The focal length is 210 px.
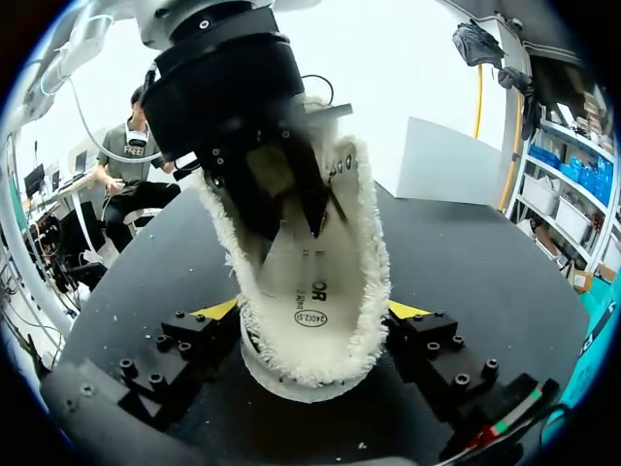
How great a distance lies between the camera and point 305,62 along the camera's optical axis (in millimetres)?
1068

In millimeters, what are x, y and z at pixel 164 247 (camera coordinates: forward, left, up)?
(179, 159, -17)

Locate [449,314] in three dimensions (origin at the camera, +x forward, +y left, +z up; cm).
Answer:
(12.4, -10.8, -6.5)

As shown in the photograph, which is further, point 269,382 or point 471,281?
point 471,281

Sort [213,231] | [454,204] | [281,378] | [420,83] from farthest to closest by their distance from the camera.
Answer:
[420,83] > [454,204] > [213,231] > [281,378]

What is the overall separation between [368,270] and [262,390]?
0.281ft

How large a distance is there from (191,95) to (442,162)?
1.215 ft

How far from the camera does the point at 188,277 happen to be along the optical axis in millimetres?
148

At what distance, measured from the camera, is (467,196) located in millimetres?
337

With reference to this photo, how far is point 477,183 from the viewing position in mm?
320

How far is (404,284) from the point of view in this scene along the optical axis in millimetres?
155

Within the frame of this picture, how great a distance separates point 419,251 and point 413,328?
149 millimetres

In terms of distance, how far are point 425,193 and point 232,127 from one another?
1.122 feet

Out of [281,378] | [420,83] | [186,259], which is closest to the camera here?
[281,378]

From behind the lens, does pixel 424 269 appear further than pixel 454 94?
No

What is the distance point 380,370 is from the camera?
0.094 metres

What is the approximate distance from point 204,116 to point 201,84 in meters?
0.017

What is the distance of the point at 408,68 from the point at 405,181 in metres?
1.446

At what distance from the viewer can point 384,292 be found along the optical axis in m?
0.085

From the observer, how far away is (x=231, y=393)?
0.077 metres

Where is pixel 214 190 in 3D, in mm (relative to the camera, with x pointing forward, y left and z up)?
(124, 65, 27)

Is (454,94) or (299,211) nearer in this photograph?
(299,211)

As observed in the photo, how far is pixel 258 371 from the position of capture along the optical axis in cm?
7.8
